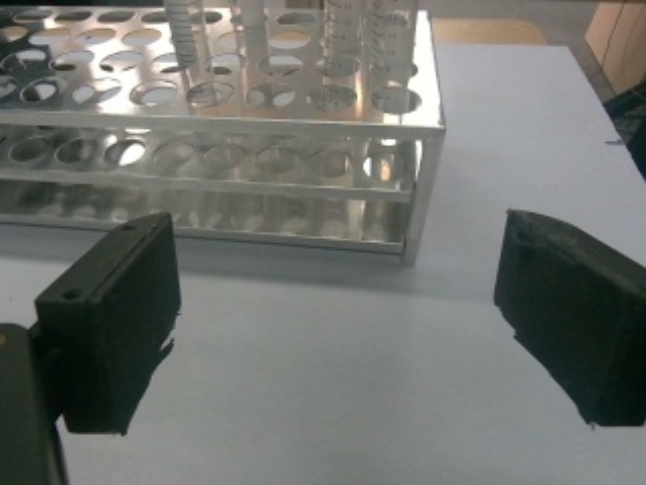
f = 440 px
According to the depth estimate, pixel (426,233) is 0.215 m from the camera.
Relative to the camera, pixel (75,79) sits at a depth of 0.175 m.
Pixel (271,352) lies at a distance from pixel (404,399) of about 0.054 m.
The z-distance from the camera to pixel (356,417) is 0.157 m.
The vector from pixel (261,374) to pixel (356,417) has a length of 0.039 m.
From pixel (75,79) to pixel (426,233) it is 0.169 m.
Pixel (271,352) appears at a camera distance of 0.174 m.
